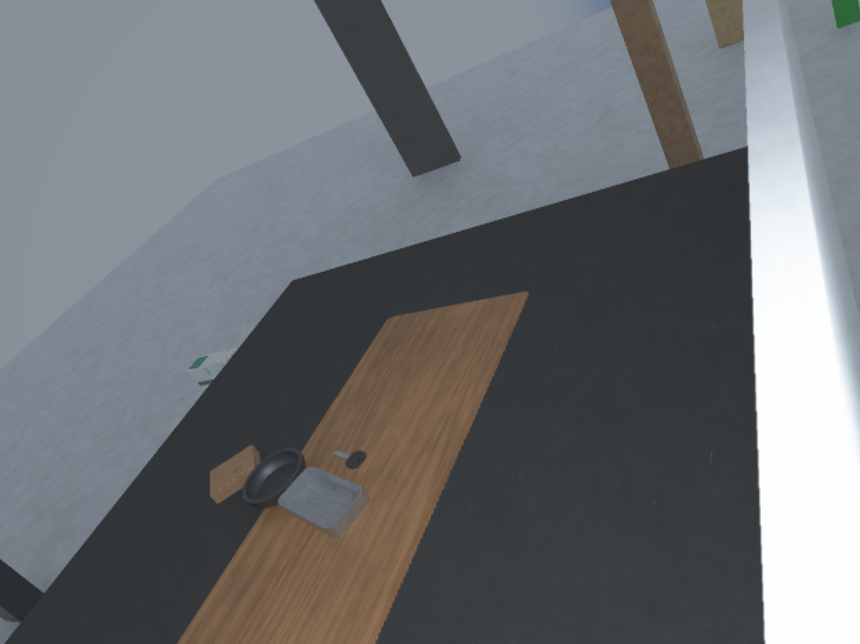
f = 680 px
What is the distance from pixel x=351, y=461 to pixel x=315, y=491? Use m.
Around 0.052 m
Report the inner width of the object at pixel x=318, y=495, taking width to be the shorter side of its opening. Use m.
Around 0.053 m
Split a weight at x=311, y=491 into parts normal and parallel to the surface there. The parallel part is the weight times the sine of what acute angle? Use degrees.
Around 1 deg
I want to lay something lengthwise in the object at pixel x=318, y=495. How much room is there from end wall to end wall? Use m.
Around 0.111 m
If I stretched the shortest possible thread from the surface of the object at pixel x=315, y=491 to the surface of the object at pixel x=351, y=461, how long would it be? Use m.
Around 0.021 m
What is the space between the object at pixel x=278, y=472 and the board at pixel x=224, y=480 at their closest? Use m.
Around 0.008 m
